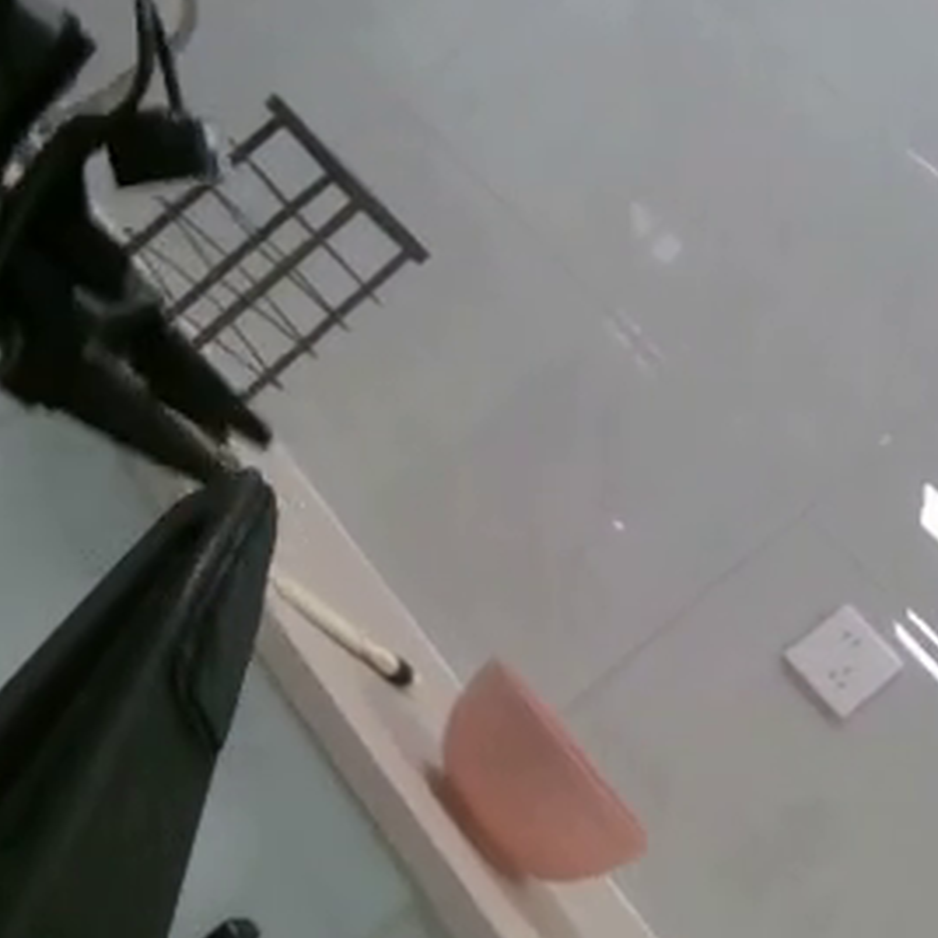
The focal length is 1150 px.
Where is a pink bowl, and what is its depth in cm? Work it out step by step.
Position in the image: (551, 827)
Edges: (455, 703), (591, 876)
Size in pixels = √((591 − 455)² + (876 − 703)²) = 220 px
Actual size ≈ 12.1 cm
Distance = focal length × actual size / size in pixels = 1150 × 12.1 / 220 = 63.2 cm
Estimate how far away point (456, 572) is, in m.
1.26
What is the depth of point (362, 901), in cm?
53.8
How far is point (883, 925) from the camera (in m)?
1.04
